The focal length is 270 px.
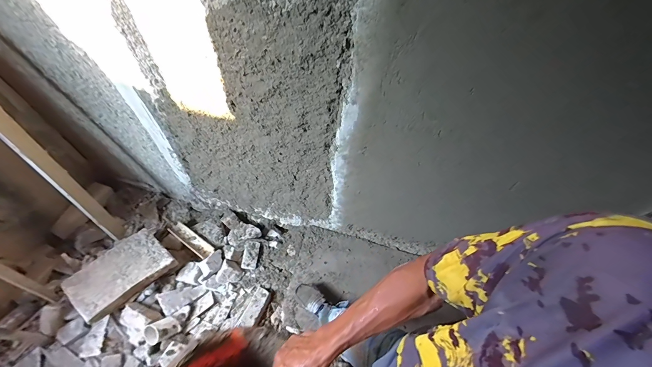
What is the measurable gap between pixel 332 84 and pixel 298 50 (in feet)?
0.41

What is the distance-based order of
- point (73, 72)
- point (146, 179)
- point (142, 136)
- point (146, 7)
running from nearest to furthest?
point (146, 7)
point (73, 72)
point (142, 136)
point (146, 179)

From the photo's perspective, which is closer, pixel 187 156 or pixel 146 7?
pixel 146 7

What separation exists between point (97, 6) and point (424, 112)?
93.7 centimetres

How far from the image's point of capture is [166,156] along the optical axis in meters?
1.28

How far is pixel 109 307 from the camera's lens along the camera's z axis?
1247 mm

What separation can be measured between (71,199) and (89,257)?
342mm

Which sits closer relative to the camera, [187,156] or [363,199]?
[363,199]

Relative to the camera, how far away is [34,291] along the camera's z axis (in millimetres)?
1231

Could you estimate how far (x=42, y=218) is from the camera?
1353 millimetres

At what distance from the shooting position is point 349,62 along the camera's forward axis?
2.268 feet

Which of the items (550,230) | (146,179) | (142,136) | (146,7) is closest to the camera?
(550,230)

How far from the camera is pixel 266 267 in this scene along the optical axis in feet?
4.81

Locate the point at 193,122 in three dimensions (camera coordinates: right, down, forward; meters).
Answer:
(-0.508, -0.233, 1.050)

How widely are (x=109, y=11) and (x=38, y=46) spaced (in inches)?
16.68

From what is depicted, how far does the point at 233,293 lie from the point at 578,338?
1.47m

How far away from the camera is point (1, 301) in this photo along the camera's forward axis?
1.21 m

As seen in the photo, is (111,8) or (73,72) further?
(73,72)

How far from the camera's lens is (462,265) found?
0.32 metres

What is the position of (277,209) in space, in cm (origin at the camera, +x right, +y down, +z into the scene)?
(-25.9, 13.7, 146.3)

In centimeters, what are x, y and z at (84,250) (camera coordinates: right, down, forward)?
(-126.3, 34.8, 143.1)

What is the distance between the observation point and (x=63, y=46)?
2.955ft

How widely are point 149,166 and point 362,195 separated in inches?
44.61
